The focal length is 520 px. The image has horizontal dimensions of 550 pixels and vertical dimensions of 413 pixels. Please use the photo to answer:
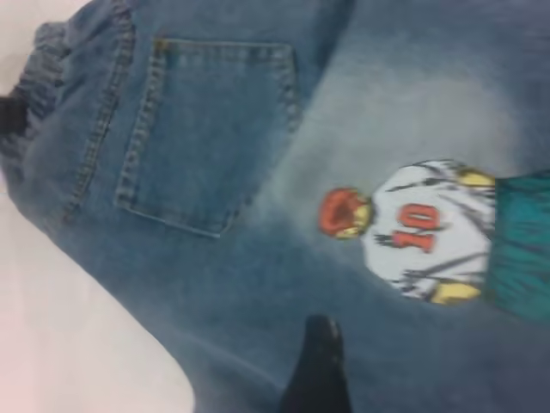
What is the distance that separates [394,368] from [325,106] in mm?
130

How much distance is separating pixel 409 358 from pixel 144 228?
193mm

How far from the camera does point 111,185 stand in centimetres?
36.8

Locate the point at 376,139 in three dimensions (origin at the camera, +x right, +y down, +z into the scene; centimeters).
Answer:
(5.0, -3.4, 24.7)

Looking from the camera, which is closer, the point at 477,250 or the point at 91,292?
the point at 477,250

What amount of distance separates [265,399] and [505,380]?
0.12 m

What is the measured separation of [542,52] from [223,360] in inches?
8.20

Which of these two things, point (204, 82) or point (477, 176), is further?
point (204, 82)

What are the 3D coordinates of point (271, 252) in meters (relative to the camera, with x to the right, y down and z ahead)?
(0.001, 0.022, 0.271)

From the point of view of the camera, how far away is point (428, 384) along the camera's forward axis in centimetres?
21.9

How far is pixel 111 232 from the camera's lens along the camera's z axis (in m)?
0.36

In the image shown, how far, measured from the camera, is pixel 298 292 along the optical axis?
10.16 inches

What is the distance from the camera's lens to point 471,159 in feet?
0.72

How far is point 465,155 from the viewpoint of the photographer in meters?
0.22

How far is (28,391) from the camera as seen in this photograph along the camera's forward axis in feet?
1.26

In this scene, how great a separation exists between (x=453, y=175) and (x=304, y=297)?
90 mm

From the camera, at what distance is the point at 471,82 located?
0.744 ft

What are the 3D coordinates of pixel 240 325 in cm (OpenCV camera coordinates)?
(-1.6, 6.0, 27.4)

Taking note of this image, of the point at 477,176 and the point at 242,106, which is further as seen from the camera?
the point at 242,106

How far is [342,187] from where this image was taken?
25.4 cm

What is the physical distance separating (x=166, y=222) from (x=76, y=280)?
0.315ft
